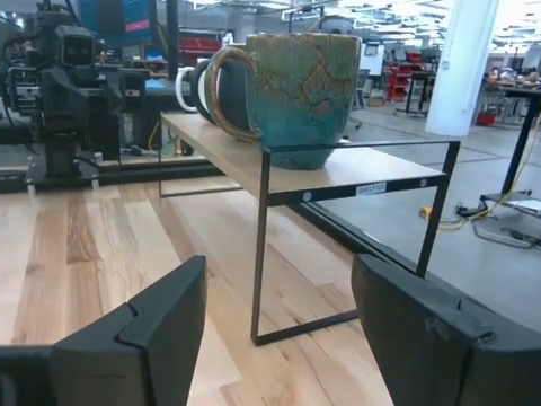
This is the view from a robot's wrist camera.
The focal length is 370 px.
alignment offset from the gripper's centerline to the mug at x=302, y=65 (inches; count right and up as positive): [1.4, 2.2]
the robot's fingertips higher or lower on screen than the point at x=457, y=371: higher
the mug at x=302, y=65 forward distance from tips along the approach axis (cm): 21.3
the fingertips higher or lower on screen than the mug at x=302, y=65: lower
